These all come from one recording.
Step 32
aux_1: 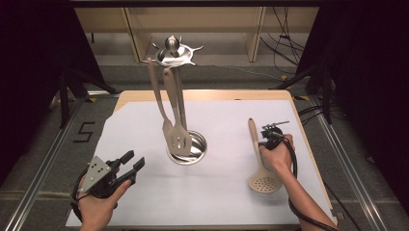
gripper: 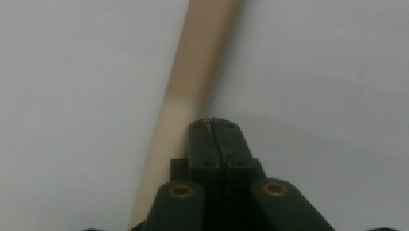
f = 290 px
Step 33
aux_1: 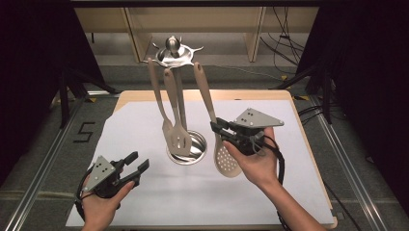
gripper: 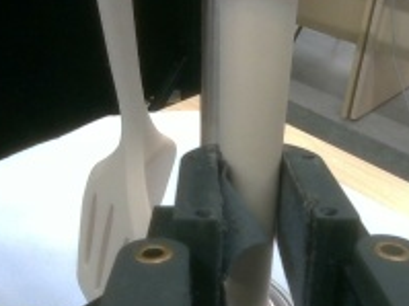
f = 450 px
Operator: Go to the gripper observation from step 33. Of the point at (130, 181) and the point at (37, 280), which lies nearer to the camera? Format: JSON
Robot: {"value": "point at (130, 181)"}
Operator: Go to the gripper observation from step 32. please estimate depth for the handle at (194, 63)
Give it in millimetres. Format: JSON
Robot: {"value_mm": 89}
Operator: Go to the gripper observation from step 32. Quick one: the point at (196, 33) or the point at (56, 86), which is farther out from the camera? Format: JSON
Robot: {"value": "point at (56, 86)"}
